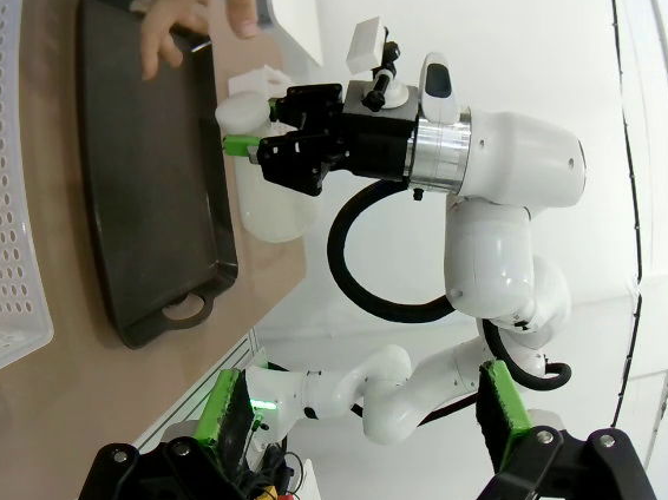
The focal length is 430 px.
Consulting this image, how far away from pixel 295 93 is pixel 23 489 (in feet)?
1.438

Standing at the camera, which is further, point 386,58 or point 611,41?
point 611,41

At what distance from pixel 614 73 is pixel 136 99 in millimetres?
1727

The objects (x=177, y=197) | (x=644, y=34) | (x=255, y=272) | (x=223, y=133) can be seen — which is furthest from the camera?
(x=644, y=34)

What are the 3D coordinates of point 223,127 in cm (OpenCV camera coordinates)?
(-10.5, -11.6, 38.8)

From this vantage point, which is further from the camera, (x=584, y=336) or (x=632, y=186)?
(x=584, y=336)

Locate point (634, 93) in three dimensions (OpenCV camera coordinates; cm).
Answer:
(122.8, -64.2, 137.2)

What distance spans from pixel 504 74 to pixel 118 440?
5.359ft

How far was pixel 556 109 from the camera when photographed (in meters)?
1.448

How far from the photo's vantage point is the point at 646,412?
1721 millimetres

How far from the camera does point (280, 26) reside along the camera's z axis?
1001 mm

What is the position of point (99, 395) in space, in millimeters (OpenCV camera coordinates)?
(-227, 140, 355)

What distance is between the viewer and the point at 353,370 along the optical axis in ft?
3.158

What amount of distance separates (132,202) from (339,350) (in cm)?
152.6

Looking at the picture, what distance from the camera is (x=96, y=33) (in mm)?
360

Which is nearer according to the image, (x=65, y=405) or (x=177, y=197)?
(x=65, y=405)

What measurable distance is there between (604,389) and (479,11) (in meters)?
1.792

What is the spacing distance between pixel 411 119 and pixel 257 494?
926 millimetres

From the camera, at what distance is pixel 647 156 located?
142.7 centimetres

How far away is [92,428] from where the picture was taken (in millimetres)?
335

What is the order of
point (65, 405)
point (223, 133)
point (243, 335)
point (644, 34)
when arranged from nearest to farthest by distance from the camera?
point (65, 405) < point (223, 133) < point (243, 335) < point (644, 34)

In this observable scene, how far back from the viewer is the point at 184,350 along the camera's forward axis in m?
0.518

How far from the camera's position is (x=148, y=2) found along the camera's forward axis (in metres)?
0.433
